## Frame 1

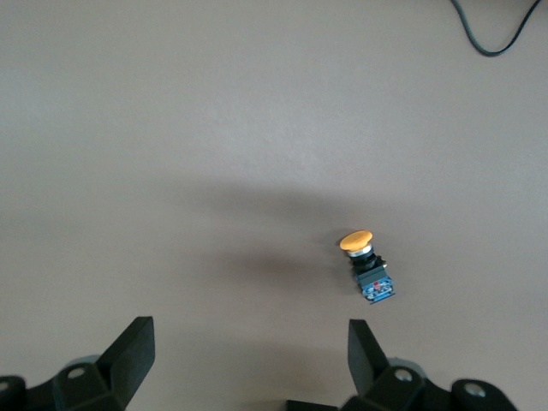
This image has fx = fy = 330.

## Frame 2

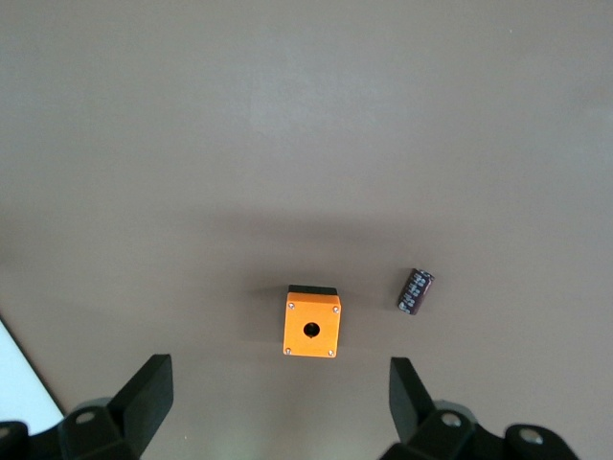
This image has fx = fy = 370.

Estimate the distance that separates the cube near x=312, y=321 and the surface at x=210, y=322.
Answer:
16.9 cm
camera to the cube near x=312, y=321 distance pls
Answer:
48.7 cm
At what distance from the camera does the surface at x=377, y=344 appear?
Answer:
56.7 cm
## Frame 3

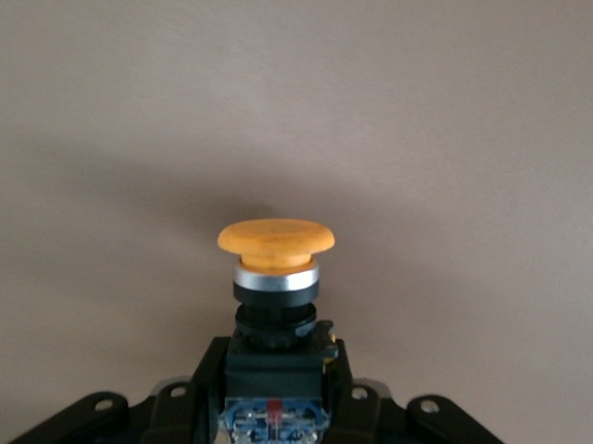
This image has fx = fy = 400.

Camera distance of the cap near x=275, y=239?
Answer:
14.1 cm
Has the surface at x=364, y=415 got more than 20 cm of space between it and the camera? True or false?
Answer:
false
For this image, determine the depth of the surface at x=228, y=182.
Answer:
22.1 cm
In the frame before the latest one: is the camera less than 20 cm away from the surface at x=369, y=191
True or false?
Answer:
false
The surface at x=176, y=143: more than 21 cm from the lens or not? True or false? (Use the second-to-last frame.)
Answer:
true
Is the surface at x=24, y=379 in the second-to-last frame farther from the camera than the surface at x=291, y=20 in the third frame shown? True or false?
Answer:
true
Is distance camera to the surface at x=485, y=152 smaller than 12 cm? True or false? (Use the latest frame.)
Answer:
false
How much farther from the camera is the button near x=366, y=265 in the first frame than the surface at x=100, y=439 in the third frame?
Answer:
28.2 cm
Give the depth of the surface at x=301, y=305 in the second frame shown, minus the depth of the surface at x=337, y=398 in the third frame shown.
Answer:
36.5 cm
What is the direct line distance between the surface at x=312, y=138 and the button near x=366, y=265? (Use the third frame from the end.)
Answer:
16.2 cm
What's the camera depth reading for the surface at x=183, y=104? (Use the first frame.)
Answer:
39.4 cm
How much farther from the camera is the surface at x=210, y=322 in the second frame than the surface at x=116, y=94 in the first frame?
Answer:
16.1 cm
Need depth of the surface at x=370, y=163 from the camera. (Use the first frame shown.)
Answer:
39.4 cm
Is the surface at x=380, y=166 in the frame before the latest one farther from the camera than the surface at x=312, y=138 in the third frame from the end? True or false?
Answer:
true
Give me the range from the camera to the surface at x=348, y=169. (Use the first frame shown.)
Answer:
39.6 cm
